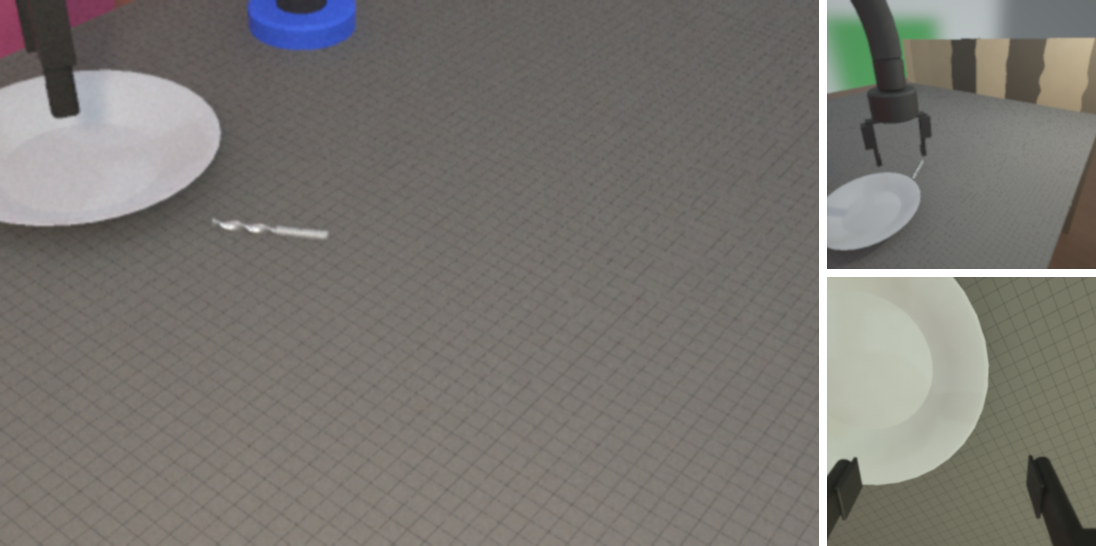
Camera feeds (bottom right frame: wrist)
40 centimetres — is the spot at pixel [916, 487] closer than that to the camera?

Yes.

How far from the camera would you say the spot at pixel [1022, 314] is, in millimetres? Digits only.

195

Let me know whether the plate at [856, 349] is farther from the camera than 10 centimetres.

Yes.

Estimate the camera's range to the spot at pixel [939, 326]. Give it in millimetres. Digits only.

191

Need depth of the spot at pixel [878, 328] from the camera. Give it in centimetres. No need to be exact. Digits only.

20

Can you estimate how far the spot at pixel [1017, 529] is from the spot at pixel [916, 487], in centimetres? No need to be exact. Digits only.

11

